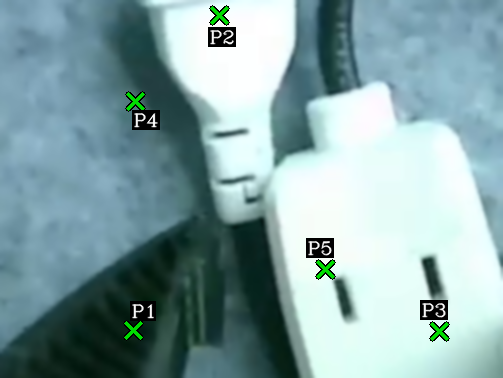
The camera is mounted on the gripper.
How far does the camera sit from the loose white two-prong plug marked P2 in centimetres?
11.1 centimeters

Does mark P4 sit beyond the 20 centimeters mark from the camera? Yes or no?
no

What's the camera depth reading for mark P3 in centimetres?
11.5 centimeters

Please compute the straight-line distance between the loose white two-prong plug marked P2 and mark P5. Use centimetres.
3.8 centimeters

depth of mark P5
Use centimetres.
11.5 centimeters

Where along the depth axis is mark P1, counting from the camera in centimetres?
10.4 centimeters

